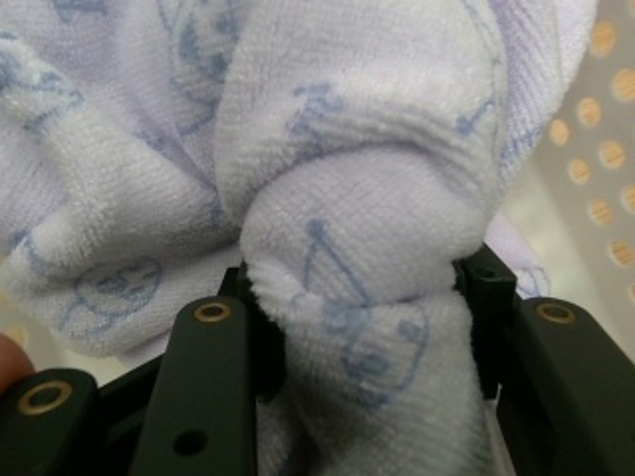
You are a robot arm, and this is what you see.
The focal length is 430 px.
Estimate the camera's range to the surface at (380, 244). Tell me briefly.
Approximately 0.065 meters.
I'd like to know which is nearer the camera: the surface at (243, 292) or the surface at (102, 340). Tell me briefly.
Should be the surface at (243, 292).
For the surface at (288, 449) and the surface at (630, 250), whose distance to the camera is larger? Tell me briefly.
The surface at (630, 250) lies farther out.
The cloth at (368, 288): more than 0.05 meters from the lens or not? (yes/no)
Yes
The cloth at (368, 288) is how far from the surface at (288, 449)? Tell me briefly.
Approximately 0.036 meters.
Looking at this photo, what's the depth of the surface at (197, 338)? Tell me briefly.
Roughly 0.069 meters.
